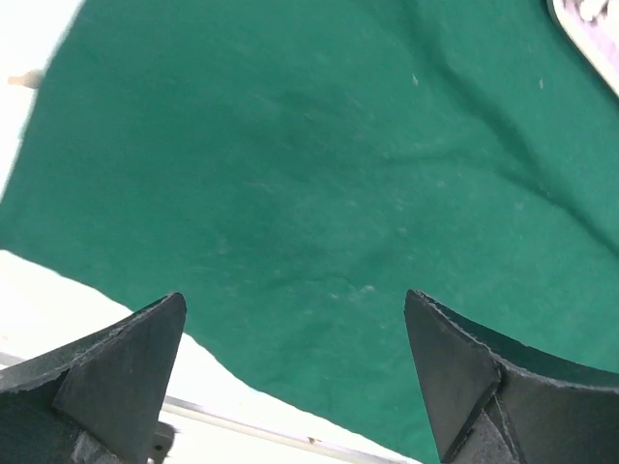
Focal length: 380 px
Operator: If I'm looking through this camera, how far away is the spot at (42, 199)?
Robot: 8.6 in
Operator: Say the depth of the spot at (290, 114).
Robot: 8.5 in
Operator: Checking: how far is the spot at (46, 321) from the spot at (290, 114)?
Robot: 8.4 in
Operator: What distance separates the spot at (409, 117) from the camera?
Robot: 8.8 in
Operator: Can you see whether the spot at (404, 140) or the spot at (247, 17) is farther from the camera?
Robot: the spot at (404, 140)
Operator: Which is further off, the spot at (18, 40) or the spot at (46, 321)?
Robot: the spot at (46, 321)
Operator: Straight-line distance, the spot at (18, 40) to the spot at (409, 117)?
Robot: 8.2 in
